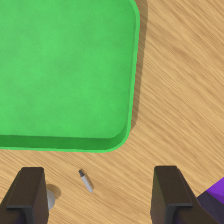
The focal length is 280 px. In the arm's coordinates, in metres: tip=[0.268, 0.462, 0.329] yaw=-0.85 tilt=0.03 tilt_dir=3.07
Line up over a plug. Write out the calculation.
Plug: at (86, 181)
Where the gripper would land: (103, 30)
Gap right in the image: about -0.033 m
Gap up in the image: about -0.263 m
Image right, in the arm's axes = (cos(yaw), sin(yaw)) = (cos(-0.85), sin(-0.85)) = (0.660, -0.751)
Image up, in the arm's axes = (-sin(yaw), cos(yaw)) = (0.751, 0.660)
Move = gap right * image right + gap up * image up = -0.033 * (0.660, -0.751) + (-0.263) * (0.751, 0.660) = (-0.219, -0.149) m
Target = tip + move = (0.268, 0.462) + (-0.219, -0.149) = (0.049, 0.313) m
Length of the move = sqrt((-0.219)^2 + (-0.149)^2) = 0.265 m
Lined up before the move (within 0.02 m)? 0.265 >= 0.02, so no
